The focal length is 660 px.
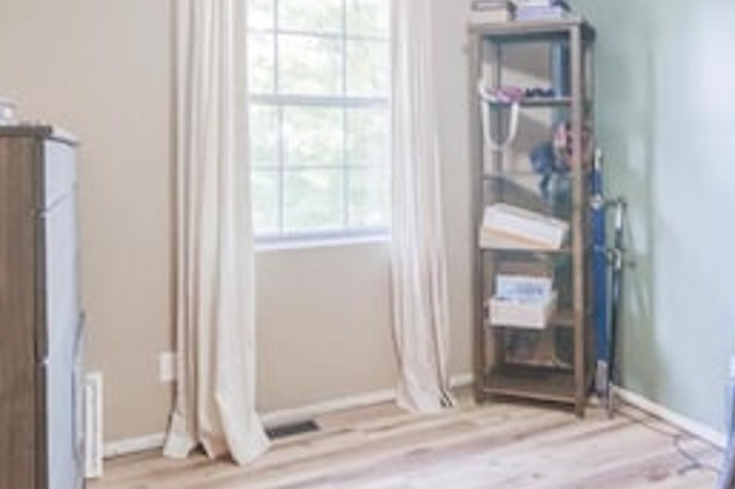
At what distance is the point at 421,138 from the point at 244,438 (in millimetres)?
1543

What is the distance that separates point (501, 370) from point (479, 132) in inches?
50.3

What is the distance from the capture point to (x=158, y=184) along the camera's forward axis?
9.92 ft

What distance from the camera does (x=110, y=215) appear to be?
2974mm

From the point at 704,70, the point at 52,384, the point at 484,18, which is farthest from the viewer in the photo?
the point at 484,18

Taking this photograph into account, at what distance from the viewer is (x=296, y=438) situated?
10.2 feet

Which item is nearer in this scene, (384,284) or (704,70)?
(704,70)

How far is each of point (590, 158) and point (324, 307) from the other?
1498mm

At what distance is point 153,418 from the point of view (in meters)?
3.11

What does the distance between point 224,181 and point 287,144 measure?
0.42 m

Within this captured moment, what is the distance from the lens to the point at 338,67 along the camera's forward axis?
10.7 ft

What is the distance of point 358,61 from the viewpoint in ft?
10.8

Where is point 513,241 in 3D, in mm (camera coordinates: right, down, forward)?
(750, -32, 3182)

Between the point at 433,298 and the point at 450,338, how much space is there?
0.93ft

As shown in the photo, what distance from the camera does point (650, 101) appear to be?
285 cm

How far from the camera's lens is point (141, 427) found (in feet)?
10.2

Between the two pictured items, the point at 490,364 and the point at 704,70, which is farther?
the point at 490,364

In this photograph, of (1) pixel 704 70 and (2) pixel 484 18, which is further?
(2) pixel 484 18

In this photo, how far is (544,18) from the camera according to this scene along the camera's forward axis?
2997 millimetres

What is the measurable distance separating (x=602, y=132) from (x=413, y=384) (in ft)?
5.20

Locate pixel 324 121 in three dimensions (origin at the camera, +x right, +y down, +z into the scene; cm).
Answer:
(-17, -63, 329)

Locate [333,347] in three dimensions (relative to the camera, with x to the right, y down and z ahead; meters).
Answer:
(-0.11, 0.47, 3.35)

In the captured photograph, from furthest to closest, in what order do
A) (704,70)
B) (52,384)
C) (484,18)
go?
(484,18) → (704,70) → (52,384)
